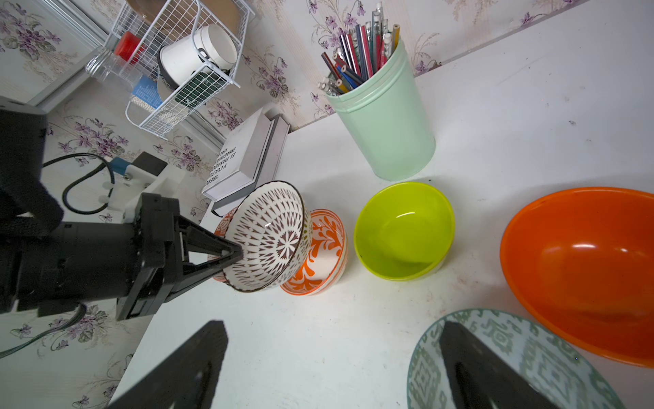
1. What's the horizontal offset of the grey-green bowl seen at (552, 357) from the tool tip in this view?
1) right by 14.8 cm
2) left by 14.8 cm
1
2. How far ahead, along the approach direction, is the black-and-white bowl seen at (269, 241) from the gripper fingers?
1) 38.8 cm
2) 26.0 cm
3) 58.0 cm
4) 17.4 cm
4
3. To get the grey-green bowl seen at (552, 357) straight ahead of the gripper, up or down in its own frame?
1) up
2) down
2
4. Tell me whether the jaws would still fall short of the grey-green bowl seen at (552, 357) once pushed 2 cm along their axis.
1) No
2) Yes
2
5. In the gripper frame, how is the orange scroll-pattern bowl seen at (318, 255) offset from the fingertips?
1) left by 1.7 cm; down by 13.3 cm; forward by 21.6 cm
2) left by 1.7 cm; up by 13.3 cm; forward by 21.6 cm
1
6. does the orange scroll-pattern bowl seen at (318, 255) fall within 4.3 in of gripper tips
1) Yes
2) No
2
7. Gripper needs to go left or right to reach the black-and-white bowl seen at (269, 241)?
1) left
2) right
1
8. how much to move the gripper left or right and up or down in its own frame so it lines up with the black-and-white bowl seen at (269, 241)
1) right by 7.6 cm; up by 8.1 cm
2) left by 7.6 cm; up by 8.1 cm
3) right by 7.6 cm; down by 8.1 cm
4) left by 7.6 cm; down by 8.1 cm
4
